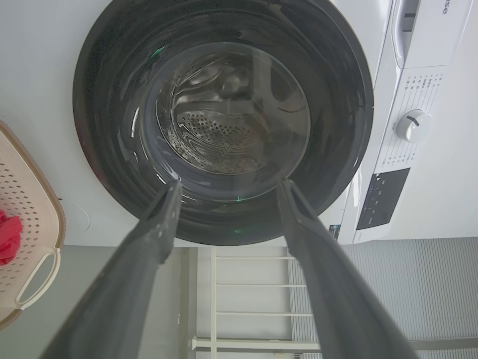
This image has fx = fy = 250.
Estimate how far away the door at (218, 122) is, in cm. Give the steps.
True size: about 48.9 cm
Edge pixels: (75, 122), (371, 122)
Size in pixels = 371 - 75 = 296 px
Depth = focal length * true size / size in pixels = 250 * 48.9 / 296 = 41.3 cm
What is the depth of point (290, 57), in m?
0.371
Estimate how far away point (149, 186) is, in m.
0.486
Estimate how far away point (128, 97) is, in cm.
41.2
